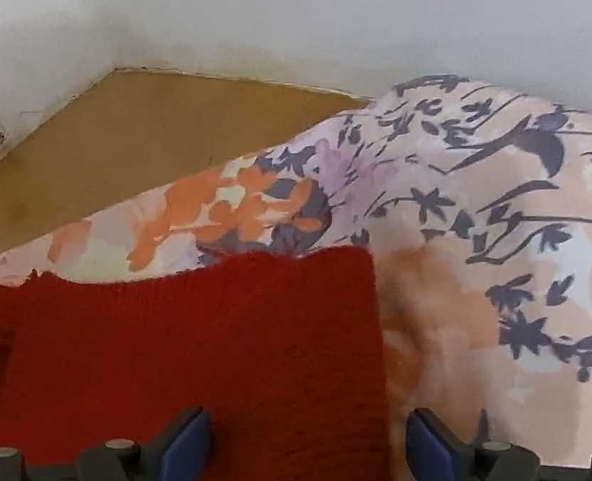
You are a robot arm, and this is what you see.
How far off is the spot at pixel x=201, y=55 from whoever took this picture? Give it in centimeters. -> 44.9 cm
whether the spot at pixel x=128, y=273 is farther from the viewer than the spot at pixel x=496, y=93 -> yes
i need the depth for the spot at pixel x=109, y=315
Give it in centimeters. -> 23.9 cm
Can you tell me whether the spot at pixel x=235, y=175 or the spot at pixel x=418, y=320 is closer to the camera? -> the spot at pixel x=418, y=320
